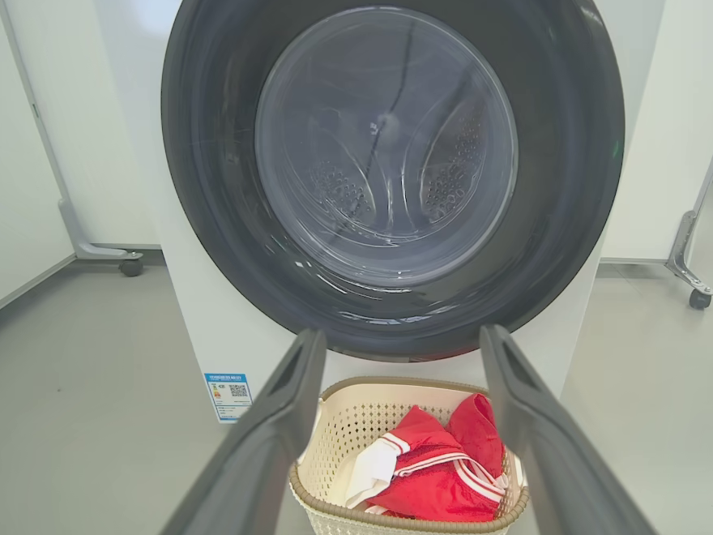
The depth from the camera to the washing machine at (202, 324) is 0.58 metres.
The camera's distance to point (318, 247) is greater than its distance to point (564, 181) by 0.14 metres.
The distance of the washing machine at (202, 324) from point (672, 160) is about 1.15 metres.
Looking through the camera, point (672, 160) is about 0.94 metres away.
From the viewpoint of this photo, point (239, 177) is 0.50 metres away.
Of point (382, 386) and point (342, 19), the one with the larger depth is point (382, 386).
